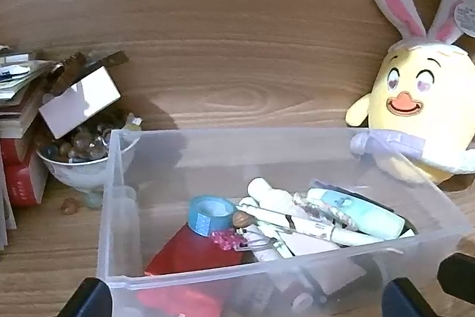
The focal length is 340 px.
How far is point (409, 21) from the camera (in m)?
0.362
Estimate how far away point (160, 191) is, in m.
0.315
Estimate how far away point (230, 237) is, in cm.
26.7
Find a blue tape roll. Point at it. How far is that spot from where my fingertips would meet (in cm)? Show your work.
Where the fingertips would meet: pixel (246, 275), depth ≈ 13.1 cm
Blue tape roll: pixel (211, 214), depth ≈ 29.6 cm
Forward = object depth - fingertip depth = 29.6 - 13.1 = 16.5 cm
Right of the fingertips ≈ -3.0 cm
Down from the fingertips ≈ -1.0 cm
Distance = √(forward² + right² + down²) = √(16.5² + (-3.0)² + (-1.0)²) = 16.8 cm
